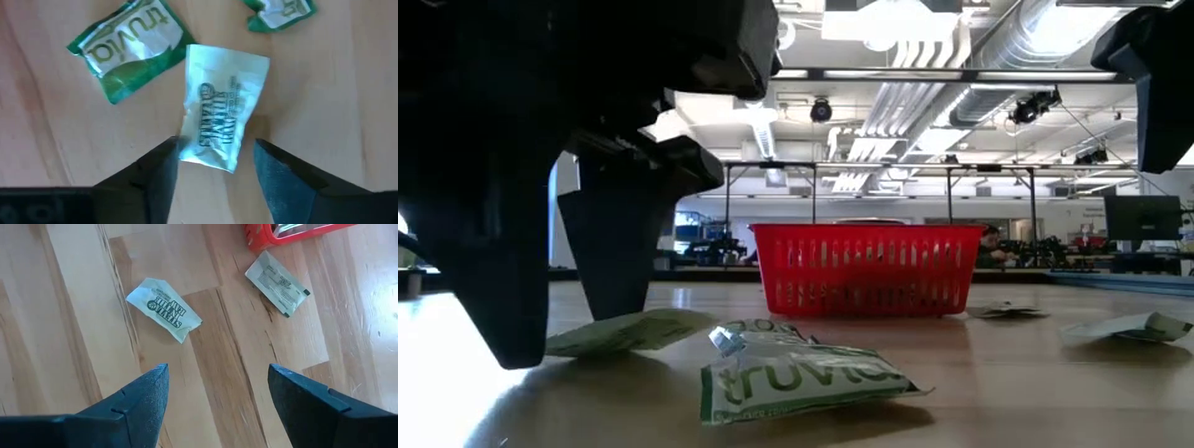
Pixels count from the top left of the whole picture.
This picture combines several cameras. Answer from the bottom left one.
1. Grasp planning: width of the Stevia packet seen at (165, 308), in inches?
Best guess: 1.2 in.
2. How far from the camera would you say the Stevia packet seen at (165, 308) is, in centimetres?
I'd estimate 17.2 cm.
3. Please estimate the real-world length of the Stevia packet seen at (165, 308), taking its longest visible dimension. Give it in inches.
Somewhere around 2.3 in.
